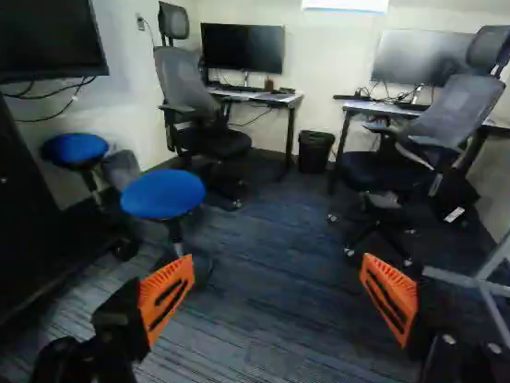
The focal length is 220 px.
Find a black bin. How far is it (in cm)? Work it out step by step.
Pixel: (315, 150)
Endpoints: (316, 131), (316, 173)
Size in pixels = 173 - 131 = 42 px
Real size ≈ 45.6 cm
Distance from the camera = focal length × real size / size in pixels = 220 × 45.6 / 42 = 238.9 cm
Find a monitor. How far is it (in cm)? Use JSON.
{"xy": [243, 47], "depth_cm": 208.0}
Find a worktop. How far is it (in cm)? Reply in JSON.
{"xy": [261, 97], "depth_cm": 197.9}
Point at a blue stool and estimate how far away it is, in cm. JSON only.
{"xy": [161, 195], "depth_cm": 89.5}
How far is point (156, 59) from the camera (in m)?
1.365
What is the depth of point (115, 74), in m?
1.628
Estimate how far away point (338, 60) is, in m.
2.061
